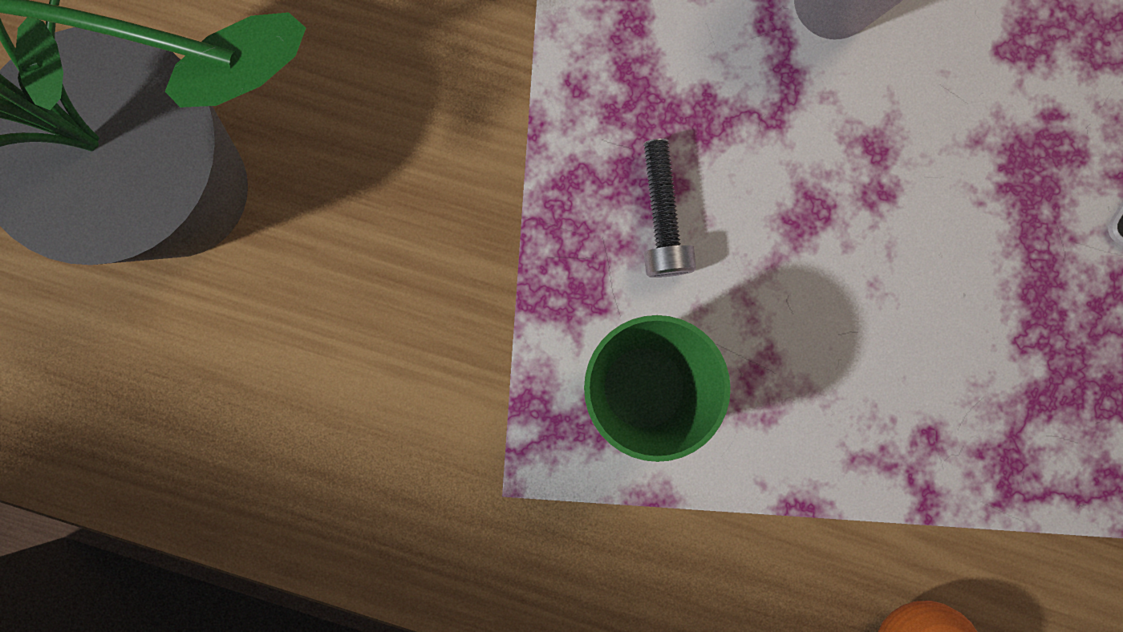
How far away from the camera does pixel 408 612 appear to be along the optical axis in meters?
0.592

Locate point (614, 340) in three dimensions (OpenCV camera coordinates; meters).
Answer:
(0.029, 0.013, 0.531)

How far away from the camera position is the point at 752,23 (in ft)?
2.029

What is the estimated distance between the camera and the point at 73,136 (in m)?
0.474

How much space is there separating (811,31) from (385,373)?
13.47 inches

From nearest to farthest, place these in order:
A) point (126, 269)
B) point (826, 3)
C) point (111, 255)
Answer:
point (111, 255), point (826, 3), point (126, 269)

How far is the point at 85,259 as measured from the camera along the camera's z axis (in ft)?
1.624

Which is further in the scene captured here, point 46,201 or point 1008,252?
point 1008,252

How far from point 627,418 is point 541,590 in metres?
0.117

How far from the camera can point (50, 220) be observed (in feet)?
1.629

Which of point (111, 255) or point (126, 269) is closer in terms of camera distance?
point (111, 255)

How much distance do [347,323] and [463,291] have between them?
2.91 inches

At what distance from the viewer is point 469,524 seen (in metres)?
0.596

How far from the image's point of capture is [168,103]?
50.1 cm

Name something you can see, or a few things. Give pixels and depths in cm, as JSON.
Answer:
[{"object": "cup", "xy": [657, 388], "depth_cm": 59.8}]

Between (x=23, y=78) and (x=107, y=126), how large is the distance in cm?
10.1

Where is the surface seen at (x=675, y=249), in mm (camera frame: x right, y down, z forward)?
(67, -39, 578)

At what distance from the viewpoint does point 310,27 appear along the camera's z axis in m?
0.619
